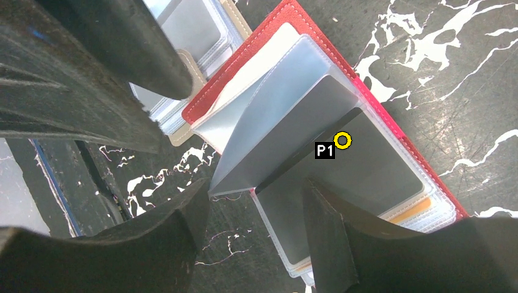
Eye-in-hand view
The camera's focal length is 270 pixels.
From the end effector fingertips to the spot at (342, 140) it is fifty-two millimetres.
